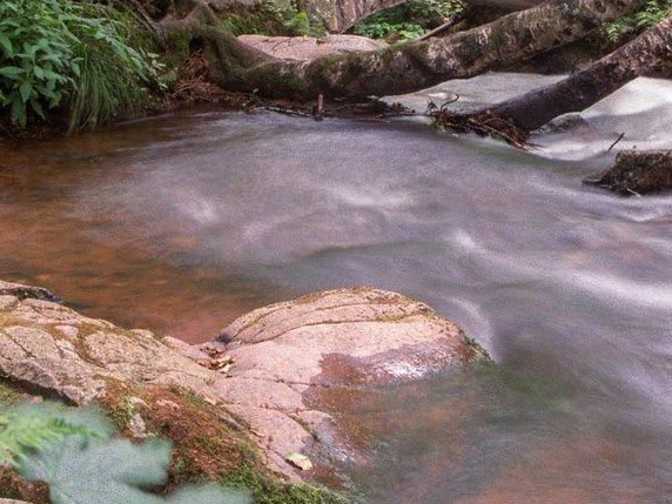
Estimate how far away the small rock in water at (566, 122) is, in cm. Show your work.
Edges: (544, 129), (587, 121)
True size ≈ 40.6 cm
Apparent size = √((587 - 544)² + (129 - 121)²) = 44 px
Focal length ≈ 920 px
Distance from the camera = focal length · true size / apparent size = 920 · 40.6 / 44 = 848.9 cm
